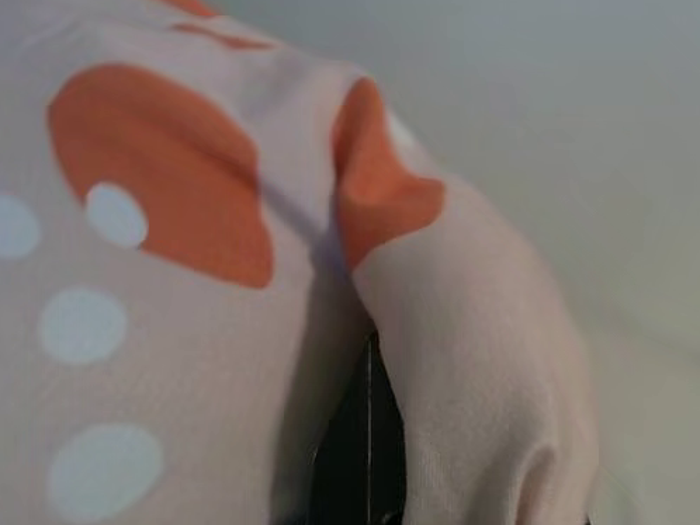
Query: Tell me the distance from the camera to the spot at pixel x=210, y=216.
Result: The spot at pixel x=210, y=216 sits about 9.5 cm away.
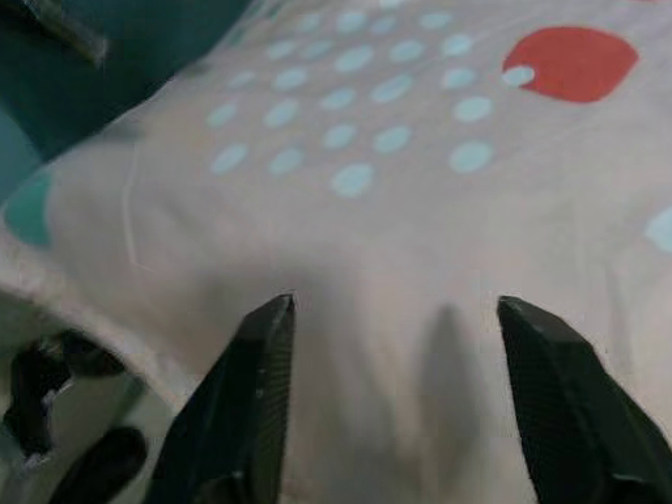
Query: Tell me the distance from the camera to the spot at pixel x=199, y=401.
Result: The spot at pixel x=199, y=401 sits about 8.0 cm away.
